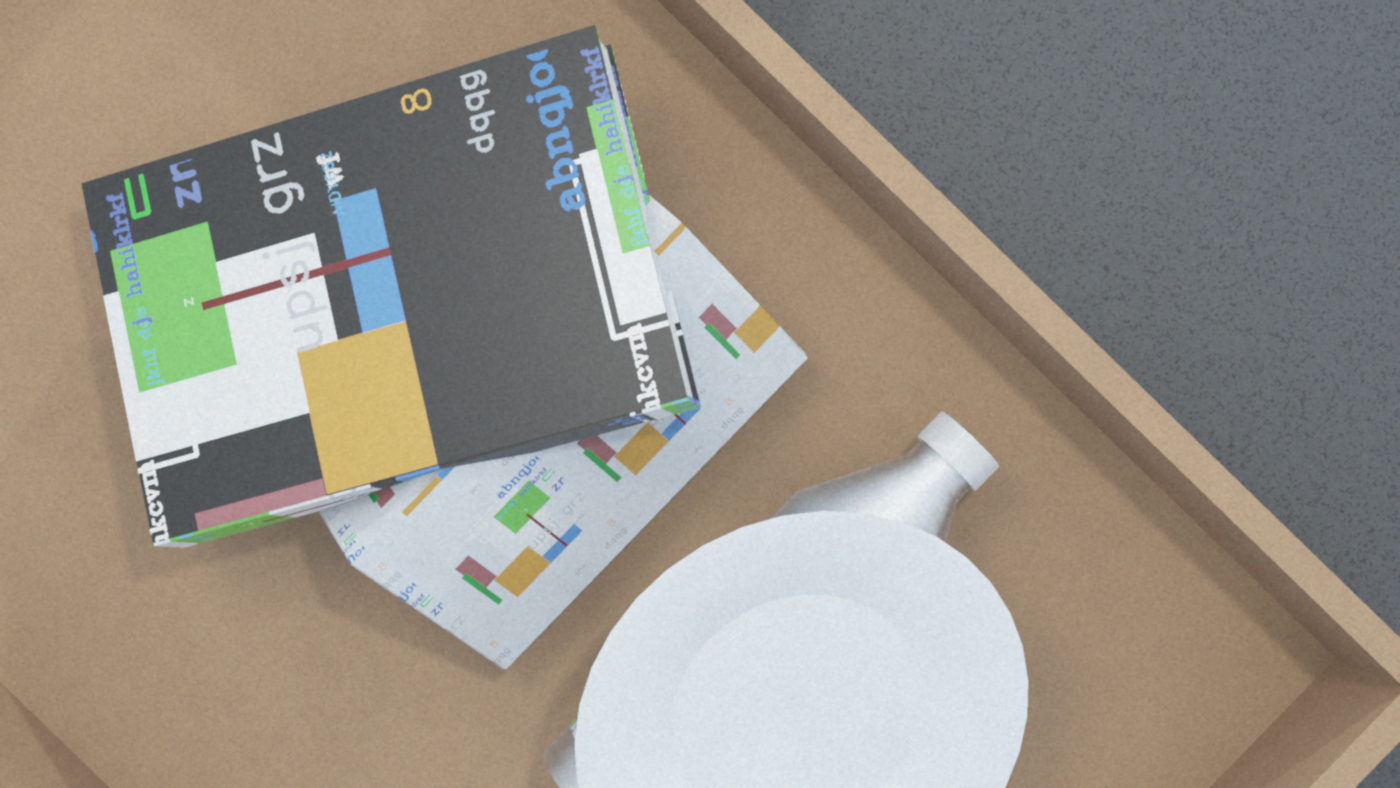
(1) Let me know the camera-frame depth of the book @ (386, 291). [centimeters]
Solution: 64.4 cm
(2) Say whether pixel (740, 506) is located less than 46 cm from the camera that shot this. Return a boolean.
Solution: False
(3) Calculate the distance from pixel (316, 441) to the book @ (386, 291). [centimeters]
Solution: 5.9 cm
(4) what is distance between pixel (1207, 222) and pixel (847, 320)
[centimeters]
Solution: 14.9 cm
